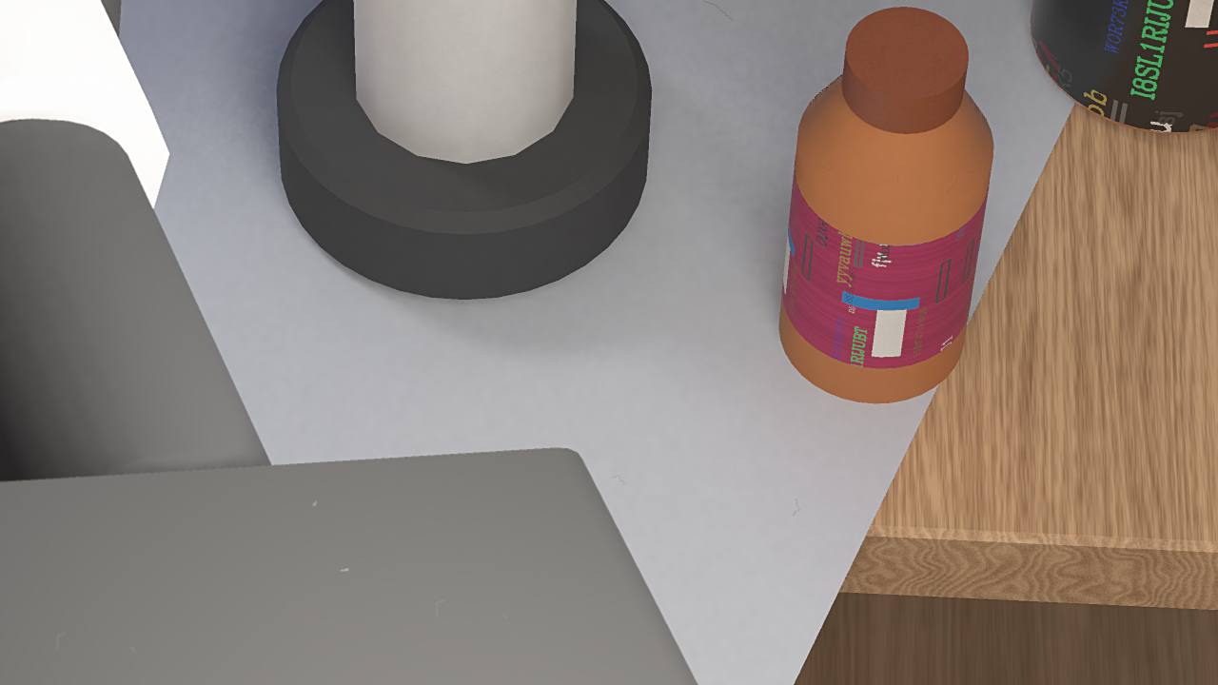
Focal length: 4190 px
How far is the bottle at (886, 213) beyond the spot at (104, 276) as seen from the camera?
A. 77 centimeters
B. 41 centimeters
B
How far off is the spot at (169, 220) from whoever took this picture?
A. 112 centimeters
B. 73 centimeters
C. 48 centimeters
A
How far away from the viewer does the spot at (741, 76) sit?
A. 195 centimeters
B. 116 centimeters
B
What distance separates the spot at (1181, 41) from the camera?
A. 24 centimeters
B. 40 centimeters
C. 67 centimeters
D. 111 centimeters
D
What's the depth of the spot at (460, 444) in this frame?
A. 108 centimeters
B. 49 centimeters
A
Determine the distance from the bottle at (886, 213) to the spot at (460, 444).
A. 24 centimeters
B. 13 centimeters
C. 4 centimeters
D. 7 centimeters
B
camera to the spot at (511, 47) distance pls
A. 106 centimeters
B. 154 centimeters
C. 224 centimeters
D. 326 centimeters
A
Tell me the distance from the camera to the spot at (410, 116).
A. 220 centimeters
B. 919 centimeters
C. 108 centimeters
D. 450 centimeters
C
